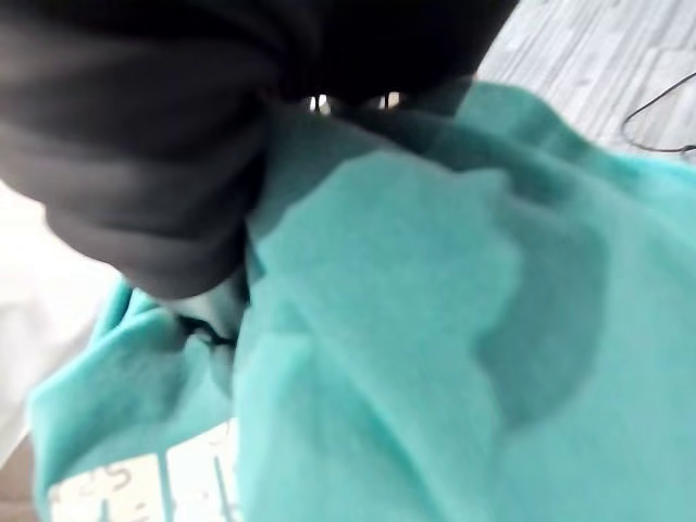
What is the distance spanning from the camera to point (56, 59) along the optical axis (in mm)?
36

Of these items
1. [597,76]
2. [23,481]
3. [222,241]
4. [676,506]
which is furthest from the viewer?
[597,76]

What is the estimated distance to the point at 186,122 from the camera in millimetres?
53

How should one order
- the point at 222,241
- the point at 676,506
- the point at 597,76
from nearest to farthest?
the point at 676,506, the point at 222,241, the point at 597,76

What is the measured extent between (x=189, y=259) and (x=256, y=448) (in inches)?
1.59

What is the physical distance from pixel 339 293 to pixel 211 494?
5.8 cm

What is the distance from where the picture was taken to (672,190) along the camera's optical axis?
0.068 meters

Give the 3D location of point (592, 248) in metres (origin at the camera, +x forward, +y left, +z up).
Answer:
(0.060, -0.044, 0.006)

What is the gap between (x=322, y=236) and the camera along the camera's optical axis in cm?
6.5

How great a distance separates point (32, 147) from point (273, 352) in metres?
0.050

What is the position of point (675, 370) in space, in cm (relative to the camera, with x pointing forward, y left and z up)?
(5.1, -5.1, -1.4)

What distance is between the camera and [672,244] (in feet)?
0.199

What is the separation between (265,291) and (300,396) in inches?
0.87

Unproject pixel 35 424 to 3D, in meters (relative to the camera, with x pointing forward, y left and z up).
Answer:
(0.089, 0.080, -0.038)

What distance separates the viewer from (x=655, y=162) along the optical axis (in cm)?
7.2

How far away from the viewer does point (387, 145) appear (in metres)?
0.068

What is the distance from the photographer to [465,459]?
0.171 ft

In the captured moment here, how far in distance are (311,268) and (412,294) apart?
0.020 metres

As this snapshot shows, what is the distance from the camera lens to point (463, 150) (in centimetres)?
7.2

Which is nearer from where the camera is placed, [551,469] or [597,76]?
[551,469]

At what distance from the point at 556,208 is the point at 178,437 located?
3.99 inches

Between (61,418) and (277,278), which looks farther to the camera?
(61,418)
